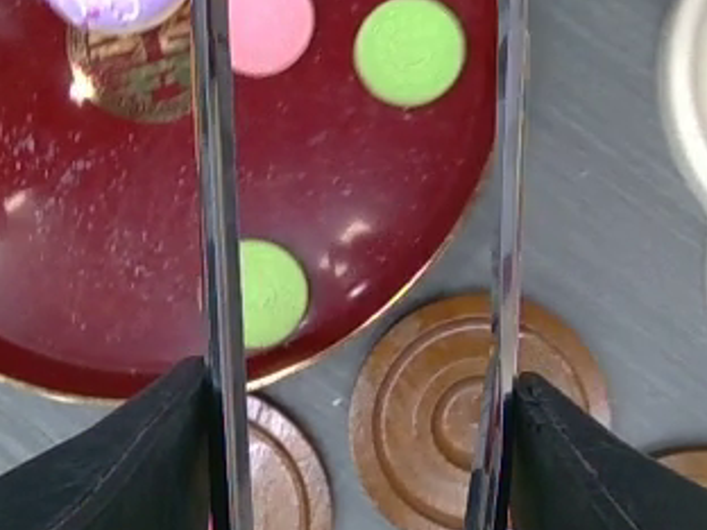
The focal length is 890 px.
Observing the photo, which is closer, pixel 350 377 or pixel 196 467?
pixel 196 467

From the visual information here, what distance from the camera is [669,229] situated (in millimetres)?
371

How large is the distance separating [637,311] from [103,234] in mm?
227

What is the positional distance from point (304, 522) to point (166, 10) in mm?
214

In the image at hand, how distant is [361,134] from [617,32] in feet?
0.38

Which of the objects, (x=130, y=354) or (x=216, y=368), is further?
(x=130, y=354)

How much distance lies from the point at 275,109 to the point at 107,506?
298 millimetres

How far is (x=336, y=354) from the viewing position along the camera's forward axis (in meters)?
0.37

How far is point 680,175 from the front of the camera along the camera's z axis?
0.37 m

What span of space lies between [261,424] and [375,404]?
48 millimetres

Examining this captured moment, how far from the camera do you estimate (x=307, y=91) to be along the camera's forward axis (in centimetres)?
37.1

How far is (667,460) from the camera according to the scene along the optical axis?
36.2 cm

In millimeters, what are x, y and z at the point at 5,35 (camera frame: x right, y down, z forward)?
(-145, -96, 374)

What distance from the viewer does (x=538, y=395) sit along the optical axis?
12.7 cm

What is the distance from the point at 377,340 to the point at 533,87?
0.411 feet

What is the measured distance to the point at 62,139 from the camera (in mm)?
374

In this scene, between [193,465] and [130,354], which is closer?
[193,465]

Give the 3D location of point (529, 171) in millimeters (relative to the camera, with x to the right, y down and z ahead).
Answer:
(74, -39, 373)

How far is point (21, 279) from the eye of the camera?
14.74 inches

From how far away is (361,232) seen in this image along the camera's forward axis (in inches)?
14.59

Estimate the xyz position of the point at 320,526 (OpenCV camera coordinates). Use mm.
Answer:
(-13, 108, 364)
